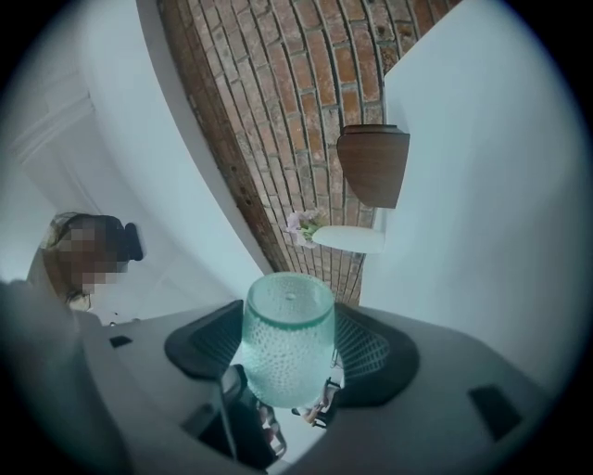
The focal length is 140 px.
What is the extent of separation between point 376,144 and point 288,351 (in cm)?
28.5

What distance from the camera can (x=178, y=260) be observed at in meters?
1.807

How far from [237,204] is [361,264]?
2.630 ft

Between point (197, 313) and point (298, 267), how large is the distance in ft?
3.335

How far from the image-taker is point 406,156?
0.577 ft

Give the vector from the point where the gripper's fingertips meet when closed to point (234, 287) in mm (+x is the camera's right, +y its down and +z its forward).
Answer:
(-848, 705, 1853)

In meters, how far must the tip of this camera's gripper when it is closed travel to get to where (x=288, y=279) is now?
0.024

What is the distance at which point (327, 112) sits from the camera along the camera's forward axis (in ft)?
1.055

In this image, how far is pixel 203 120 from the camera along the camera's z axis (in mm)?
444

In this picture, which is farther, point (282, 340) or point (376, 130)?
point (376, 130)

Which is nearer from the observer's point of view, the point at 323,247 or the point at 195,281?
the point at 323,247

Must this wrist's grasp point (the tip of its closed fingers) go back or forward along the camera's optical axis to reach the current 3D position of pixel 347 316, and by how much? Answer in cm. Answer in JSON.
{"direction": "back", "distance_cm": 3.4}

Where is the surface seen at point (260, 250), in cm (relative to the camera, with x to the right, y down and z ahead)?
(-22.5, 9.6, 100.1)

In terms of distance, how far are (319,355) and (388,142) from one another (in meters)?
0.287

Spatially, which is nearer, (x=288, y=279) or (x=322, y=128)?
(x=288, y=279)

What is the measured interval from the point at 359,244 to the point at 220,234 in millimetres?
799

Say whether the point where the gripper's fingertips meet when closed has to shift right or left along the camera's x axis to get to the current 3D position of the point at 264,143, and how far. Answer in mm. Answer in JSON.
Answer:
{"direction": "left", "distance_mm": 95}

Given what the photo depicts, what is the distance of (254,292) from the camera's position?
9.0 cm

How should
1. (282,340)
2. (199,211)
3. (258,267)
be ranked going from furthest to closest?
(258,267), (199,211), (282,340)

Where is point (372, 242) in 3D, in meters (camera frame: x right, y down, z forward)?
(0.217, 0.016, 0.344)

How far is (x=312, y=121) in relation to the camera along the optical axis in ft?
1.170

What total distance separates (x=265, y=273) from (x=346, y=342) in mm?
1058

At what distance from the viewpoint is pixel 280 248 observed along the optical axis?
956 mm

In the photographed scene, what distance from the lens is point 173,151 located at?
0.450m

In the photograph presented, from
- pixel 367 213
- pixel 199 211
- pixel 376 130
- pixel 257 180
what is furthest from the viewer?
pixel 199 211

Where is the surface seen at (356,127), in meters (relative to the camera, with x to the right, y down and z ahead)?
(0.125, -0.211, 0.217)

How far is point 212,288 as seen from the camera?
8.038 ft
